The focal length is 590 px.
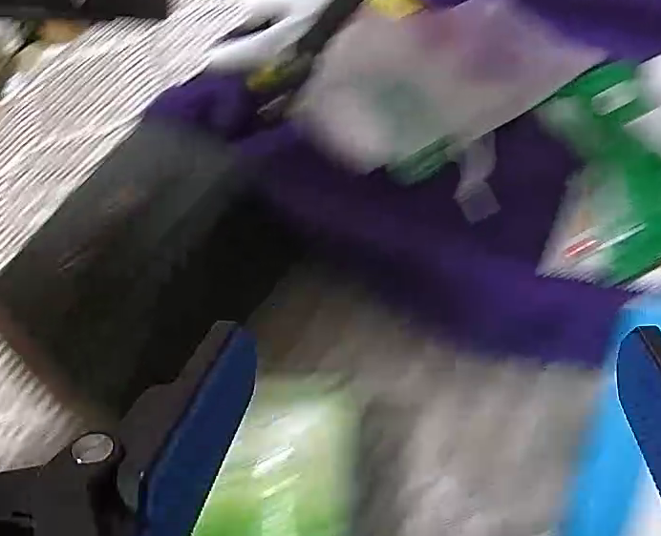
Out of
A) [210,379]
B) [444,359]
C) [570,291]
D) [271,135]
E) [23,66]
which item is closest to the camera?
[210,379]

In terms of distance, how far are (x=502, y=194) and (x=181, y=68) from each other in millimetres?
258

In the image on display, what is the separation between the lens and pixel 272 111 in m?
0.317

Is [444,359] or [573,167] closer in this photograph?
[444,359]

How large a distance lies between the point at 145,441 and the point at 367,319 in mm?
165

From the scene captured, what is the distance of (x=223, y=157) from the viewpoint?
0.749 ft

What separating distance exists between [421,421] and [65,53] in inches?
17.53

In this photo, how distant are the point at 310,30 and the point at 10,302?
0.614 feet

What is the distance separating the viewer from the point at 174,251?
21.0 cm

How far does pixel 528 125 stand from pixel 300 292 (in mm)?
134

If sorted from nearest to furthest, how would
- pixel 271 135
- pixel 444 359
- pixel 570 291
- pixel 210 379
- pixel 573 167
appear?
pixel 210 379
pixel 570 291
pixel 444 359
pixel 573 167
pixel 271 135

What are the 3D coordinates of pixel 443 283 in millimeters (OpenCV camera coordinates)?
(40, 6, 209)

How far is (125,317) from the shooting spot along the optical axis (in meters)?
0.199

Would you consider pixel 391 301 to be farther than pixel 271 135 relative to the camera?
No

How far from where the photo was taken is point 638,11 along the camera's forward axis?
26.9 centimetres

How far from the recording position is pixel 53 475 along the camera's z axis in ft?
0.248

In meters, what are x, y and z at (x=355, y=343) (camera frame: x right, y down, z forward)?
(0.010, 0.031, 0.239)

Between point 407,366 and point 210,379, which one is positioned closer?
point 210,379

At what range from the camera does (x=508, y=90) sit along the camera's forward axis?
272mm

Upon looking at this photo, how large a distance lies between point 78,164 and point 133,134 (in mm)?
132

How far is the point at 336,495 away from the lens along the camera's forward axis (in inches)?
7.15

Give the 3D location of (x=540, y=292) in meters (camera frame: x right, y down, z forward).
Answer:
(0.070, 0.009, 0.189)

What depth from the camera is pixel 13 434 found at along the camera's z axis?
256 millimetres
